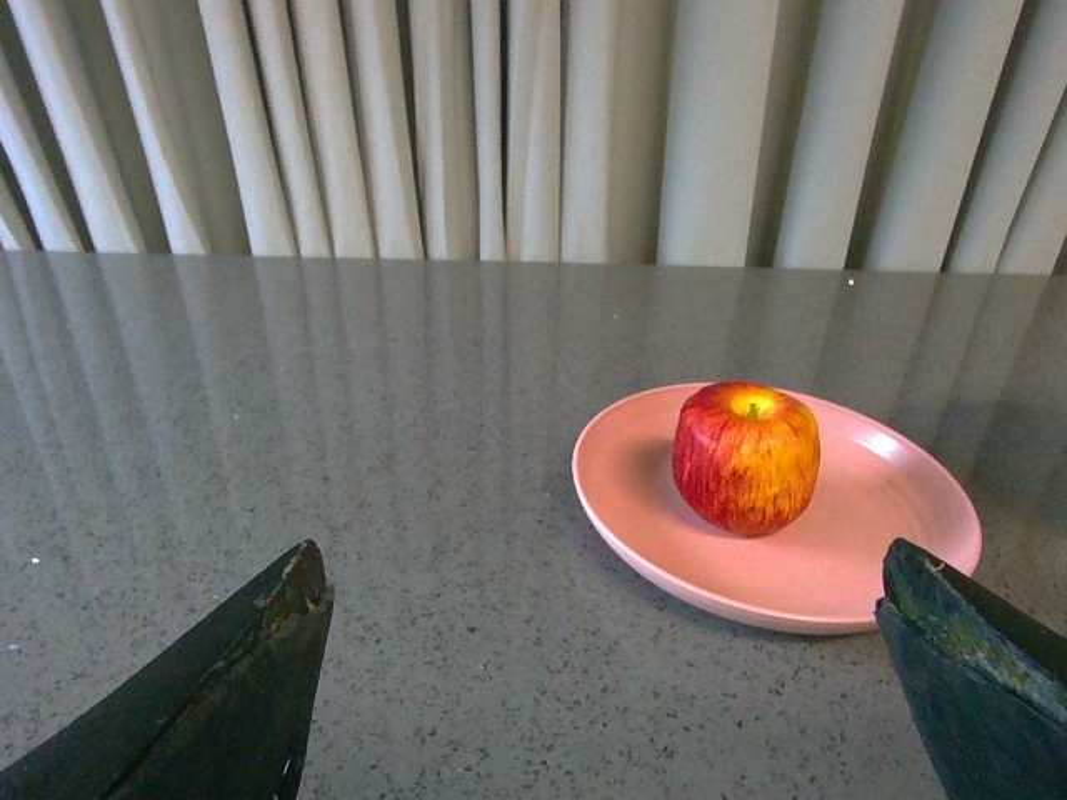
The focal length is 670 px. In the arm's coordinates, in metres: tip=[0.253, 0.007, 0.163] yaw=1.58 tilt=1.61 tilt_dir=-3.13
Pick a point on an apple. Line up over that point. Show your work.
Apple: at (746, 459)
Where the gripper would land: below the image
Offset right in the image ~ 0.089 m
Offset up in the image ~ 0.171 m
Image right, in the arm's axes = (cos(yaw), sin(yaw)) = (cos(1.58), sin(1.58)) = (-0.009, 1.000)
Image up, in the arm's axes = (-sin(yaw), cos(yaw)) = (-1.000, -0.009)
Move = offset right * image right + offset up * image up = 0.089 * (-0.009, 1.000) + 0.171 * (-1.000, -0.009) = (-0.172, 0.087) m
Goal = tip + move = (0.253, 0.007) + (-0.172, 0.087) = (0.081, 0.094) m
Length of the move = sqrt((-0.172)**2 + 0.087**2) = 0.193 m
Lined up already (within 0.02 m)? 0.193 >= 0.02, so no
